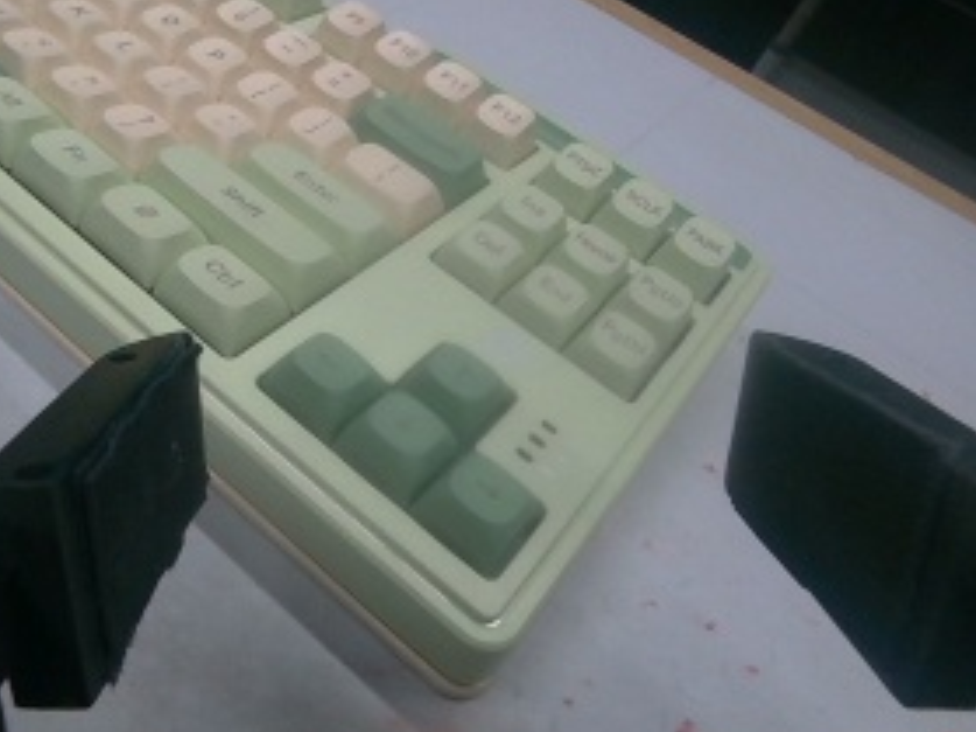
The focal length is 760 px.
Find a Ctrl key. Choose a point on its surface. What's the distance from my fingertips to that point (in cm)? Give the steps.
Where the fingertips would meet: pixel (461, 382), depth ≈ 11.0 cm
Ctrl key: pixel (225, 302), depth ≈ 14.7 cm
Ahead = object depth − fingertip depth = 14.7 − 11.0 = 3.7 cm
Right of the fingertips ≈ -4.3 cm
Down from the fingertips ≈ -1.4 cm
Total distance = √(ahead² + right² + down²) = √(3.7² + (-4.3)² + (-1.4)²) = 5.8 cm
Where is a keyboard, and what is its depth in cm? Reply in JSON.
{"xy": [222, 162], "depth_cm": 17.4}
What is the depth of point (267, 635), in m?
0.135
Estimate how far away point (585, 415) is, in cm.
16.0
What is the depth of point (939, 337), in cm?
27.5
